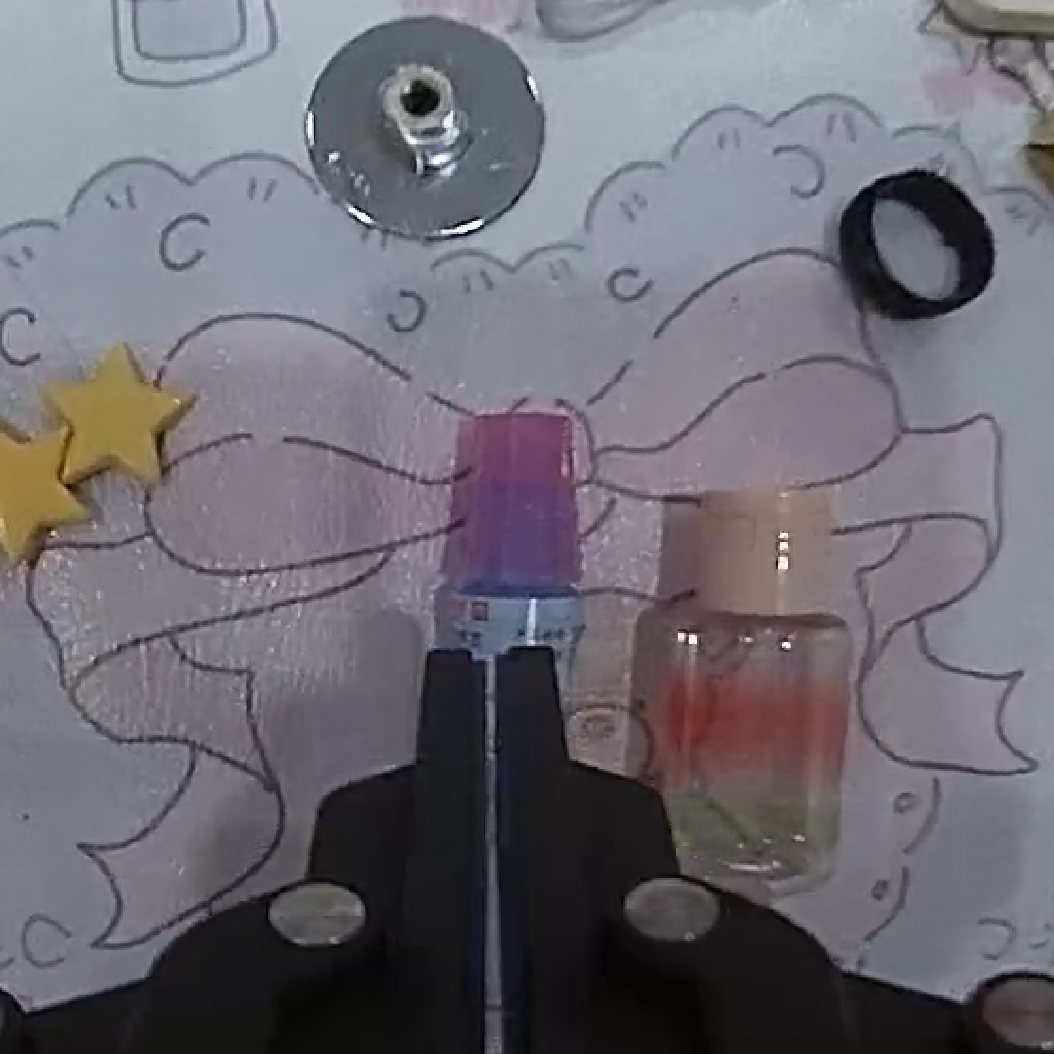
If I exchange the positions of the star clip at pixel 114,416 and the shiny metal disc at pixel 418,108, which way does the shiny metal disc at pixel 418,108 travel in this photo, left or right?
1: right
2: left
2
To drop the star clip at pixel 114,416 out of the shot soonest, which way should the camera pan, right or left?
1: right
2: left
1
